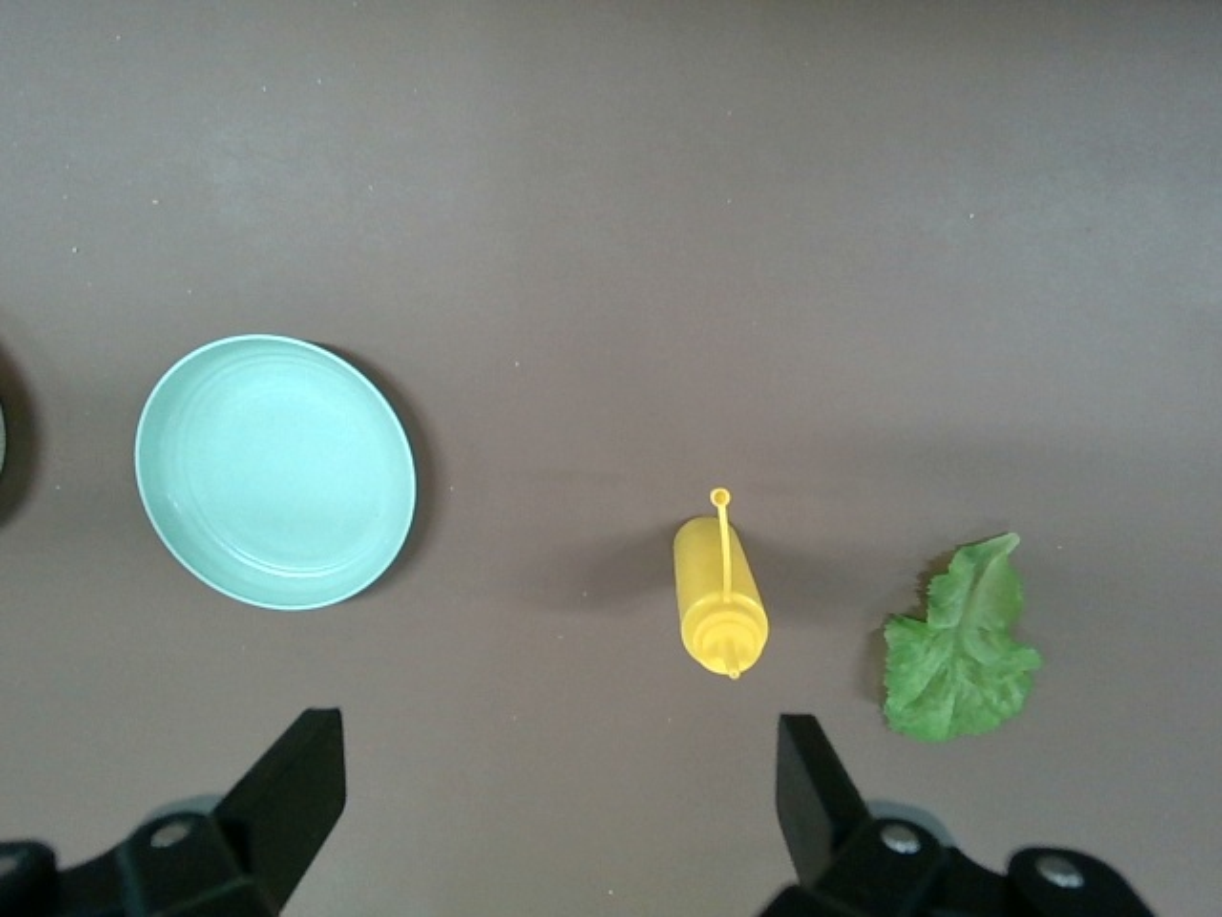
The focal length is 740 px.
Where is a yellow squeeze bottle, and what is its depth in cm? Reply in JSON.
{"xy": [722, 621], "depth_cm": 39.0}
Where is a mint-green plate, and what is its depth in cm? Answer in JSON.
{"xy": [273, 457], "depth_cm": 53.0}
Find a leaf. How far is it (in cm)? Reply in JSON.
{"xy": [957, 677], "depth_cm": 54.6}
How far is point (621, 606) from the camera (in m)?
0.552
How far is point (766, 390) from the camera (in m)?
0.510
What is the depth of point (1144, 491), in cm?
51.7
